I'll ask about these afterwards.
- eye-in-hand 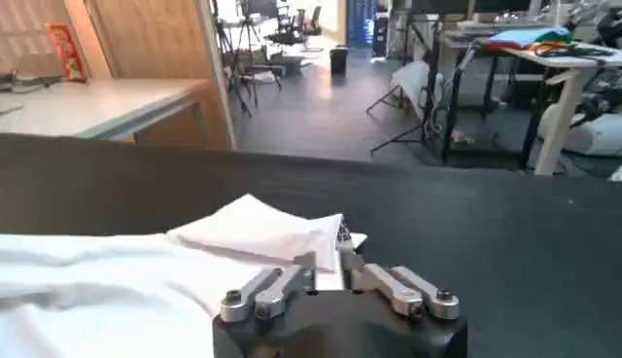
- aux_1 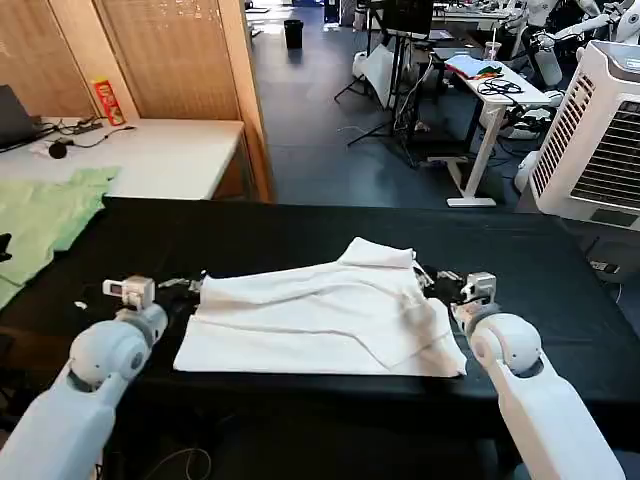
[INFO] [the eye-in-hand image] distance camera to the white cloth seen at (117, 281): 29.5 centimetres
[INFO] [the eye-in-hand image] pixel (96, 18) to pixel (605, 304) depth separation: 104.2 centimetres
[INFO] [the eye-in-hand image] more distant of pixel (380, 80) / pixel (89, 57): Pixel (380, 80)
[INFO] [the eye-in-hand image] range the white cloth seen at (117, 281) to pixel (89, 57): 150.5 centimetres
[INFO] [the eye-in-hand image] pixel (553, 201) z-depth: 39.3 centimetres
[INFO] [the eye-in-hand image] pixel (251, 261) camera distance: 32.5 centimetres
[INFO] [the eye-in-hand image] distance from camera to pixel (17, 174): 53.9 centimetres
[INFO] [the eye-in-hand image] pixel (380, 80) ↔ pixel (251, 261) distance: 460.1 centimetres
